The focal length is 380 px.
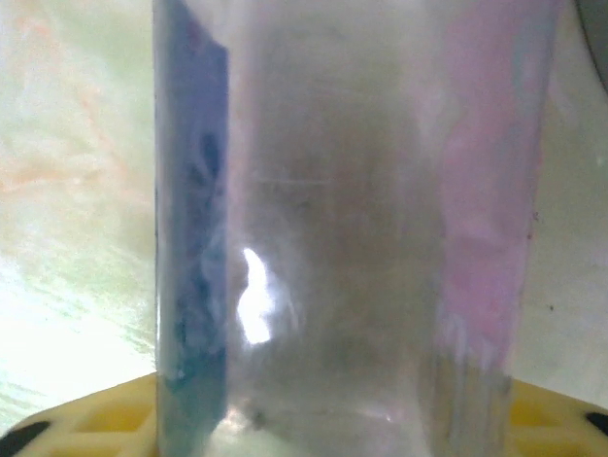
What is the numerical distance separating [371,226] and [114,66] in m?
0.071

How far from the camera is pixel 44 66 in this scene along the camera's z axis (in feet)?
0.285

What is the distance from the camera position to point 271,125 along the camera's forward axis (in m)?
0.086

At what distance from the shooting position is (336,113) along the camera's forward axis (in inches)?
3.40

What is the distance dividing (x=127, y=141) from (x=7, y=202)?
0.033m

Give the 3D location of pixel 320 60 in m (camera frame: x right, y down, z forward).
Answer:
(0.004, -0.038, 0.085)

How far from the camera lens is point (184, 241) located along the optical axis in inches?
3.57

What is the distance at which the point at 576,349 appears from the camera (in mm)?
105

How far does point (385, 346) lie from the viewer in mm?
90

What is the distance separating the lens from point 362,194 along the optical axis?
89 mm

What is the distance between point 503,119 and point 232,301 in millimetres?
81

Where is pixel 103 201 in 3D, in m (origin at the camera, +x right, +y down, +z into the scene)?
(-0.049, -0.007, 0.092)

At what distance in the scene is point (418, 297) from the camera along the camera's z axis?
94 millimetres

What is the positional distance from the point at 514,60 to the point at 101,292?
0.389 ft

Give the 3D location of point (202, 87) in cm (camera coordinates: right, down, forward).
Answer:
(-2.3, -3.2, 8.7)

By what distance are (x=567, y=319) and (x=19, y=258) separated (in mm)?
145

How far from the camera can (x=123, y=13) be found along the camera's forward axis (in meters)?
0.086

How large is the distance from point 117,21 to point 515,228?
0.363ft
